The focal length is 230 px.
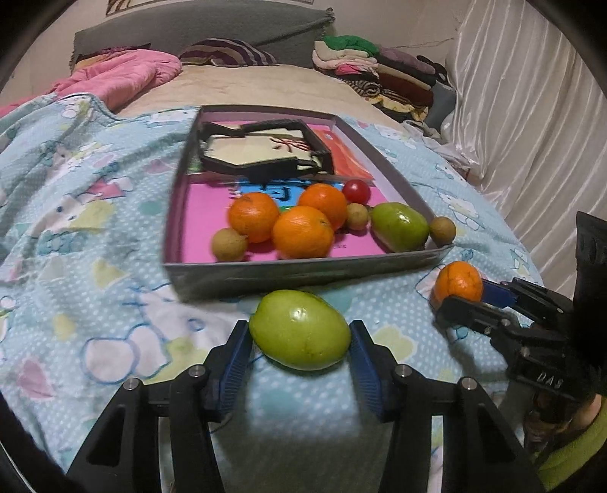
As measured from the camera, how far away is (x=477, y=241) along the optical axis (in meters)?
0.229

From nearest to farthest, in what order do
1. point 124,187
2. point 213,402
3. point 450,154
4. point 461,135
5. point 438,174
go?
point 213,402
point 124,187
point 438,174
point 450,154
point 461,135

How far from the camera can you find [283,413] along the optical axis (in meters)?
0.104

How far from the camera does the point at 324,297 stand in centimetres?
15.1

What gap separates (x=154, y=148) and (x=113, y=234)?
137 mm

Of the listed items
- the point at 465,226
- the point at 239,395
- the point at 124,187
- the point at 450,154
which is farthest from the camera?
the point at 450,154

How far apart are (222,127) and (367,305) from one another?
0.251 meters

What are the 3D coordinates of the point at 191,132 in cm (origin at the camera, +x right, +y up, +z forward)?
(-12.0, 14.4, 20.2)

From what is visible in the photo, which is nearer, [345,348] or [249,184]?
[345,348]

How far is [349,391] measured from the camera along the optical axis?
0.387ft

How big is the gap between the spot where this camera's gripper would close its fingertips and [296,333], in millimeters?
32

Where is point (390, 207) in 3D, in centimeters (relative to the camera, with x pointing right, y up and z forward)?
(7.4, 4.8, 17.9)

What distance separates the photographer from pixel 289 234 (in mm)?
136

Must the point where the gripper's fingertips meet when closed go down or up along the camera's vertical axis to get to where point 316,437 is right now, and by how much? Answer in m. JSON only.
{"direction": "down", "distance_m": 0.055}

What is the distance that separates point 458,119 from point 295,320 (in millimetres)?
1926

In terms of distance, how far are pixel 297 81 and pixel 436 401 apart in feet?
3.364

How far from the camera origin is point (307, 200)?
164mm

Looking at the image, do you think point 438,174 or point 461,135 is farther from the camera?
point 461,135

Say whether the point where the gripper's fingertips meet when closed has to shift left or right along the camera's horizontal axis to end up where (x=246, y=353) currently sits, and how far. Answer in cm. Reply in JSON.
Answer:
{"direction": "left", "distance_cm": 2.6}

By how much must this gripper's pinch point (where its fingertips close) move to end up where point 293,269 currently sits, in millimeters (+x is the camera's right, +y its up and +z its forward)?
(-4, 32, 1)

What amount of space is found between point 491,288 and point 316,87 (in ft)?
2.844

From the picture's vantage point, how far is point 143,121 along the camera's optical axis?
0.875 feet

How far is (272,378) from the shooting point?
0.381ft

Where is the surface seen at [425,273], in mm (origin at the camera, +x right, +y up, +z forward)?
(104, -7, 177)

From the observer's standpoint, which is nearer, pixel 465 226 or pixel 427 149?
pixel 465 226

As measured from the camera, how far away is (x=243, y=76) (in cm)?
65.1

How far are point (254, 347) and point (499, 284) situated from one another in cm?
19.2
